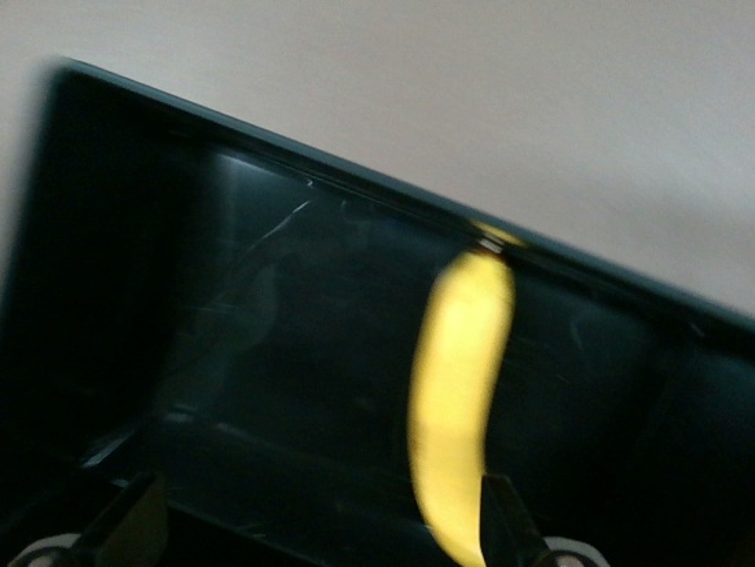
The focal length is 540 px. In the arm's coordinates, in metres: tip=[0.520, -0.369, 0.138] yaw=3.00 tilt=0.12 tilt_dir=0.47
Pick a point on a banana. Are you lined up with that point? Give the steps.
Banana: at (469, 310)
Going straight down, the gripper lands at: (363, 374)
Error right in the picture ≈ 0.054 m
Error up in the picture ≈ 0.044 m
Picture right, in the arm's axes = (cos(yaw), sin(yaw)) = (cos(3.00), sin(3.00)) = (-0.990, 0.141)
Picture up, in the arm's axes = (-sin(yaw), cos(yaw)) = (-0.141, -0.990)
Move = error right × picture right + error up × picture up = 0.054 × (-0.990, 0.141) + 0.044 × (-0.141, -0.990) = (-0.060, -0.036) m
Target = tip + move = (0.520, -0.369) + (-0.060, -0.036) = (0.460, -0.405) m
Distance to move = √((-0.060)² + (-0.036)²) = 0.070 m
Lined up (within 0.02 m)? 0.070 ≥ 0.02, so no
